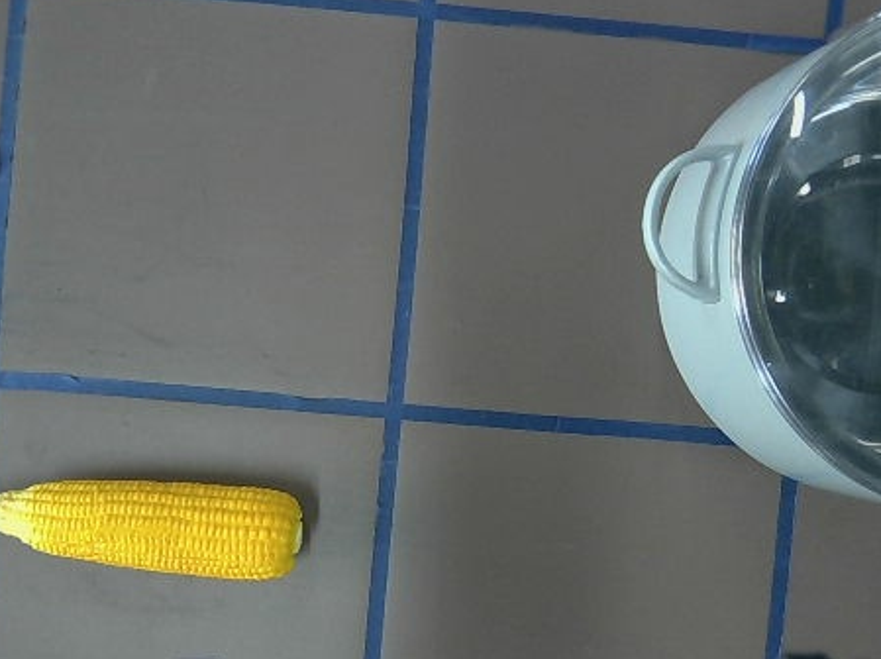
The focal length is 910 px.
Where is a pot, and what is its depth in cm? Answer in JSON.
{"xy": [844, 238], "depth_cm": 50.1}
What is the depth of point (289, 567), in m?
0.51
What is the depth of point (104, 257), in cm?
53.5
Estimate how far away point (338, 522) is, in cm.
53.9
